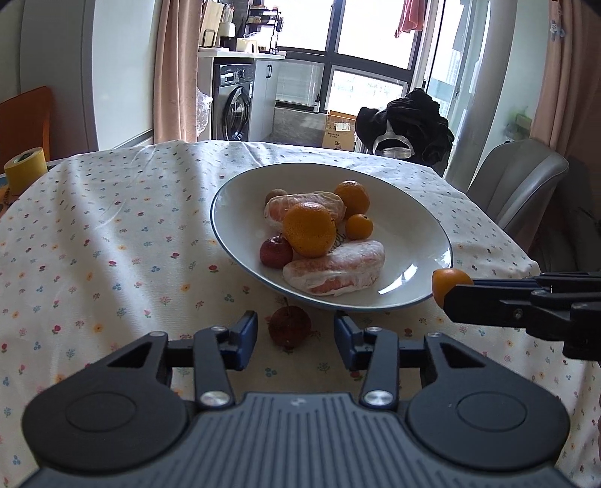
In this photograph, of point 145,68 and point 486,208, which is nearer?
point 145,68

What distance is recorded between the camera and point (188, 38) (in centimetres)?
84.9

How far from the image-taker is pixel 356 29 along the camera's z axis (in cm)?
195.1

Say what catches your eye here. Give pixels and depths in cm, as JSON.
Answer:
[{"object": "dark red wrinkled fruit", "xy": [289, 326], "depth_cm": 16.3}]

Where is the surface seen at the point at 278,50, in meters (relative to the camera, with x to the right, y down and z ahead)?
(-0.182, -1.953, 2.209)

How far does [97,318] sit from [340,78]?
111.89 inches

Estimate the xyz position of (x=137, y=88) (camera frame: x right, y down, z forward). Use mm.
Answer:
(-594, -607, 787)

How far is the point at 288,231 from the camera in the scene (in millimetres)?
204

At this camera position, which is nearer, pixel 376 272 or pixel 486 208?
pixel 376 272

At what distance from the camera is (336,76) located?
2.329 meters

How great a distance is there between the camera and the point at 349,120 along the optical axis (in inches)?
86.14

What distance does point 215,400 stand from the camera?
0.058 m

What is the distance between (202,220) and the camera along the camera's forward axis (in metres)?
0.245

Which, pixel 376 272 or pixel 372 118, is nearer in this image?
pixel 376 272

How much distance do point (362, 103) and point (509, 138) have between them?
1.804 m

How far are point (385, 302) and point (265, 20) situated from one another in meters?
2.852

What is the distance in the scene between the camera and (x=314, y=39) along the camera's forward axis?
2135mm

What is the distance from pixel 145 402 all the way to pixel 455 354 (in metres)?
0.092
